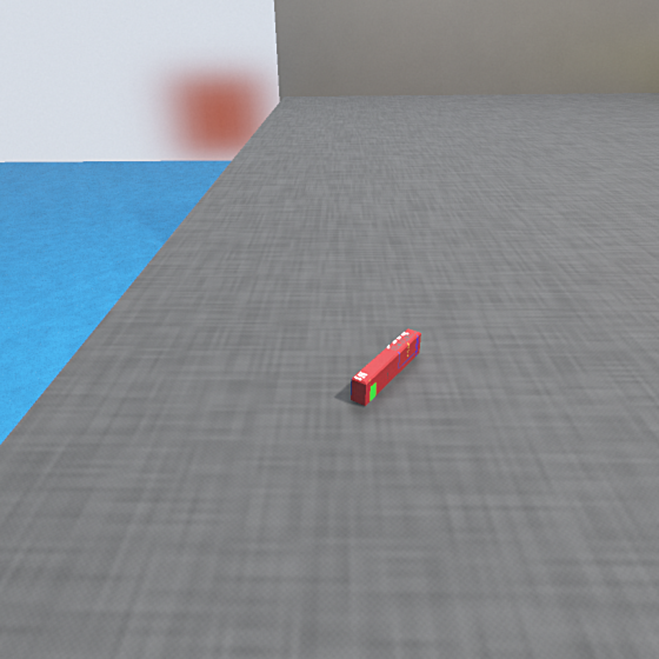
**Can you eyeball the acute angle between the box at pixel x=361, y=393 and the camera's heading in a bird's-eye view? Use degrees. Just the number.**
36

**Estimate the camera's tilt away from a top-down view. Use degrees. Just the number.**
60

